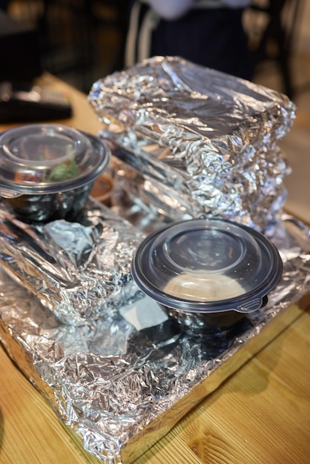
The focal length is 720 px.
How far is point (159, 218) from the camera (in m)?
0.96
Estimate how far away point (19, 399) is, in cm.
76.4
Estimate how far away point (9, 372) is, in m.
0.79
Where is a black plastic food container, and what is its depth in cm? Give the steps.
Position in the image: (208, 272)
Edge pixels: (132, 269), (280, 275)
Span in the image = sqrt((280 - 132)^2 + (275 - 269)^2) = 148 px
Physical span: about 15.5 cm
Distance from the camera = focal length * physical span / span in the image = 720 * 15.5 / 148 = 75.4 cm
